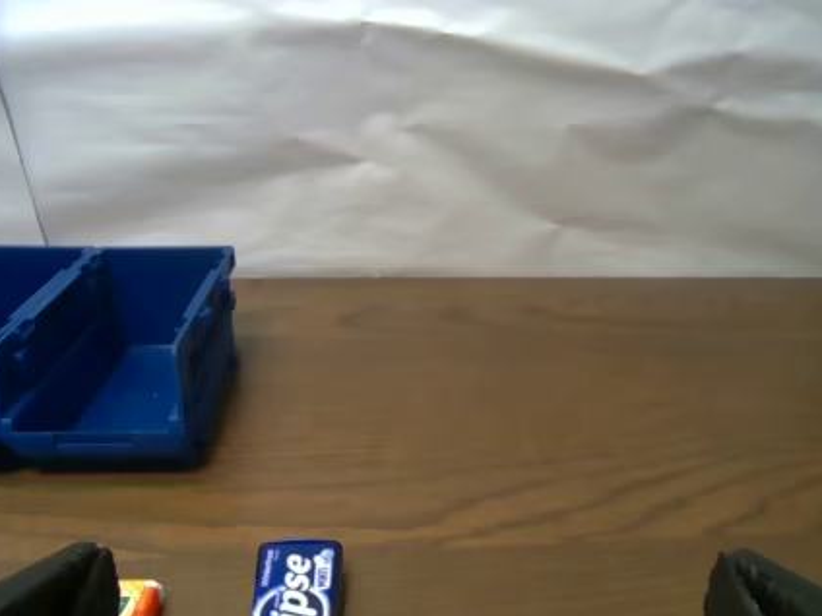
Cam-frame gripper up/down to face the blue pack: down
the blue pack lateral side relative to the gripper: left
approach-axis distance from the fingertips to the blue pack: 11 cm
